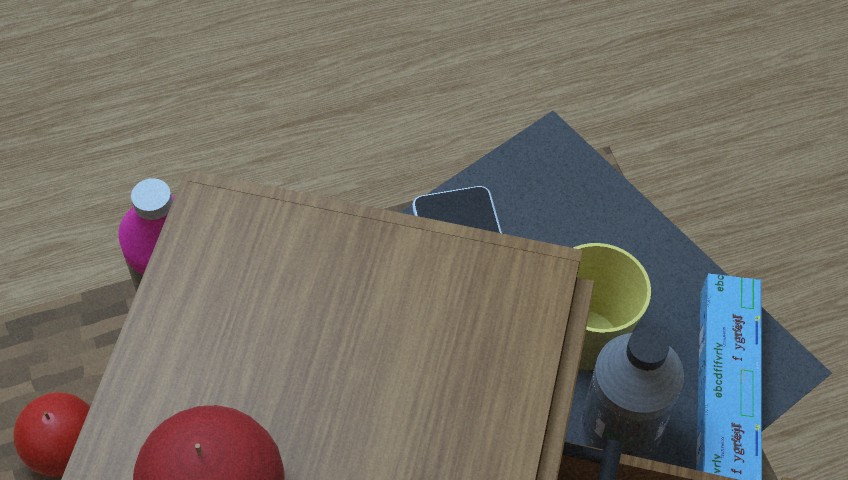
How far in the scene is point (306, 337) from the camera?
0.77 metres

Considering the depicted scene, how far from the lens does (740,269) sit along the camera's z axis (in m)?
2.09

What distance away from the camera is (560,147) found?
1261 millimetres

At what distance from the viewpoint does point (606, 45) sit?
232.6 centimetres

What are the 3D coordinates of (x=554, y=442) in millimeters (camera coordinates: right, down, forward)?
(74, 114, 753)

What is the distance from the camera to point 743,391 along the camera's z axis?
1.09 m

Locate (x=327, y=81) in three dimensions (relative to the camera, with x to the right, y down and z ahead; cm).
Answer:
(-16.5, -27.0, 227.6)

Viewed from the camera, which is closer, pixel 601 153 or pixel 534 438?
pixel 534 438

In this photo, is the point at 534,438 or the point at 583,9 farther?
the point at 583,9

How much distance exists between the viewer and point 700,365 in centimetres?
113.2

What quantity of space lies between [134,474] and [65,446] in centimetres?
39.2

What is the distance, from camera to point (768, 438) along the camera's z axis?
6.364 feet

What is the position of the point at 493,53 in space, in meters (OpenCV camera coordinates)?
(0.120, -0.323, 2.313)

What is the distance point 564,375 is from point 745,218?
4.715 ft

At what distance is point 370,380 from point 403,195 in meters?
1.40

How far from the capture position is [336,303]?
0.79 meters

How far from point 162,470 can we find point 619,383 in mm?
441

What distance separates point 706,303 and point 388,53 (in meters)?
1.27

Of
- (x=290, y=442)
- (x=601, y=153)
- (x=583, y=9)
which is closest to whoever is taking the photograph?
(x=290, y=442)

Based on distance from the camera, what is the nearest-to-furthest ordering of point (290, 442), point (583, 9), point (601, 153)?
point (290, 442)
point (601, 153)
point (583, 9)

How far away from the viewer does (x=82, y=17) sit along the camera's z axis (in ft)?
7.69

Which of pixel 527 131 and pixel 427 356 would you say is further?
pixel 527 131

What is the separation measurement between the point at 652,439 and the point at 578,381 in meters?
0.10
